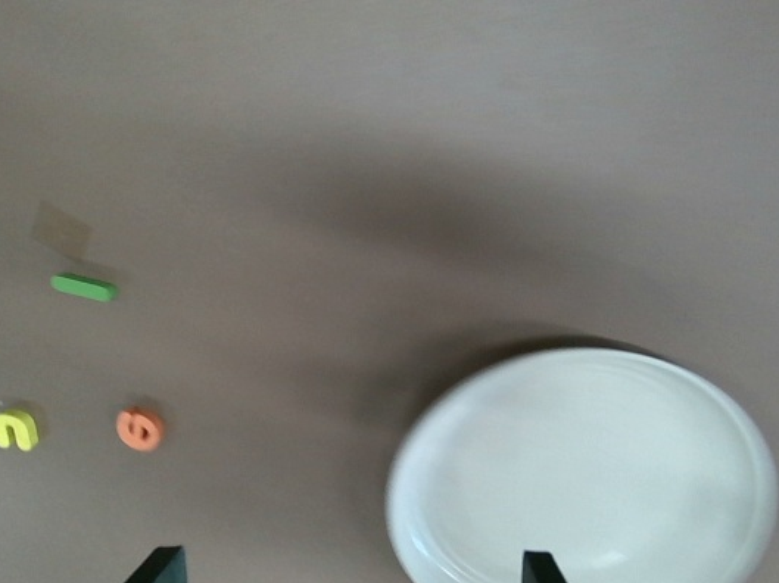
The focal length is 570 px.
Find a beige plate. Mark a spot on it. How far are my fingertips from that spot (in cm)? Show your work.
Where the fingertips would meet: at (359, 563), depth ≈ 16.4 cm
Beige plate: at (585, 488), depth ≈ 32.3 cm
Ahead = object depth − fingertip depth = 32.3 − 16.4 = 15.9 cm
Right of the fingertips ≈ 11.8 cm
Down from the fingertips ≈ 1.6 cm
Straight-line distance = √(ahead² + right² + down²) = √(15.9² + 11.8² + 1.6²) = 19.9 cm
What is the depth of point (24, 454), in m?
0.365
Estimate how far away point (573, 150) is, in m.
0.259
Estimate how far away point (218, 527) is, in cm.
37.0
